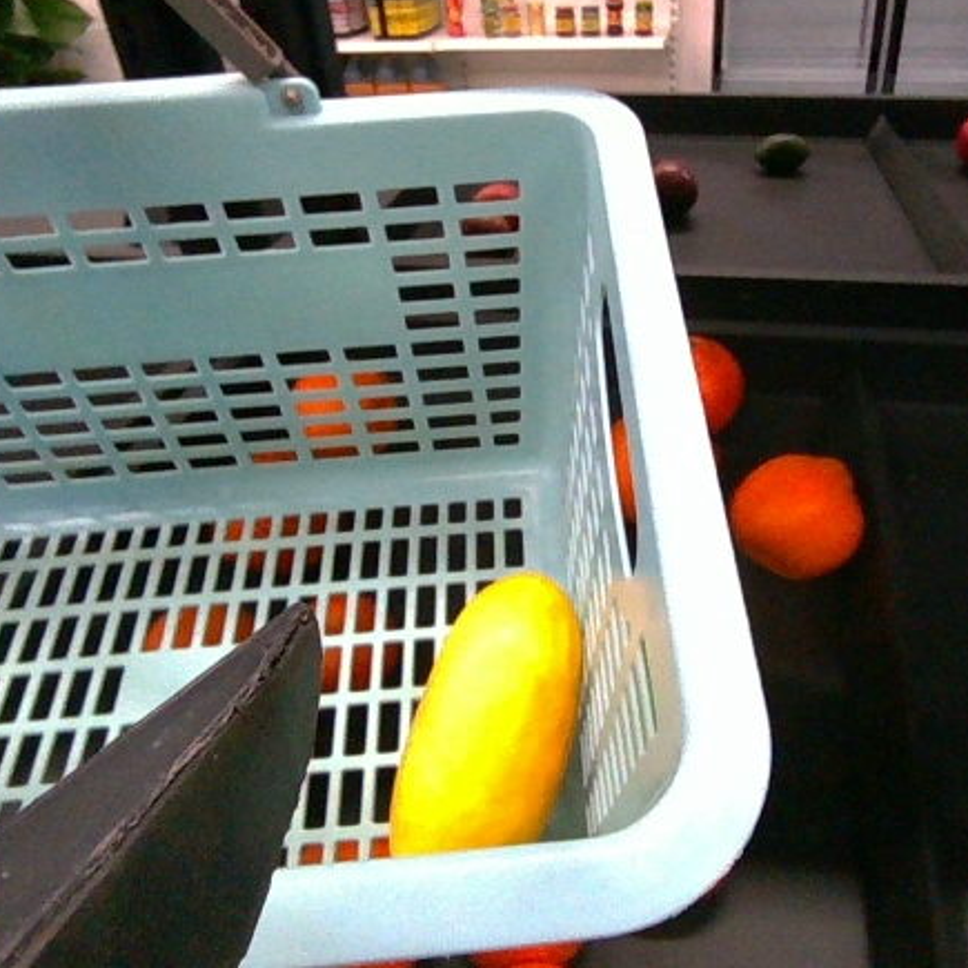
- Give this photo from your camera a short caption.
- Yellow oblong produce in a plastic basket
- To get the tool pointing straight at the point located at x=488, y=713, which way do I go and by how much?
- 0.047 m to the left; 0.146 m down
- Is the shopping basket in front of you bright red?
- No, the basket is pale blue.
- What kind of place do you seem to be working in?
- A grocery store or similar setup
- remaining fingertip advance to the point located at x=488, y=713?
- Approximately 0.126 m
